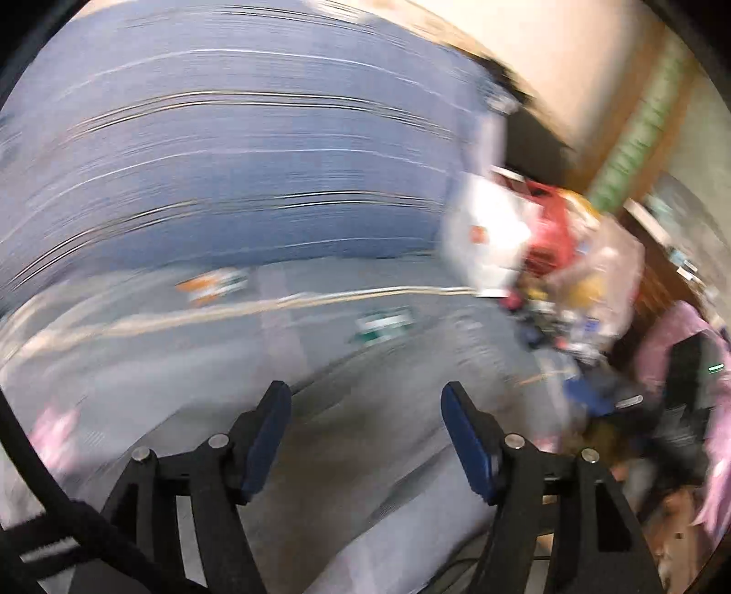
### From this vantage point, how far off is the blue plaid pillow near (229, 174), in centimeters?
31.4

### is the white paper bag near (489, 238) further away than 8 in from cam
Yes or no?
Yes

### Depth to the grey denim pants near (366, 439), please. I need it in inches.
10.4

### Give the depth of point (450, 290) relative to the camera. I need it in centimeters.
49.2

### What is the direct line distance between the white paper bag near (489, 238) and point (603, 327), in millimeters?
334

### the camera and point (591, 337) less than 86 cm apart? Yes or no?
Yes

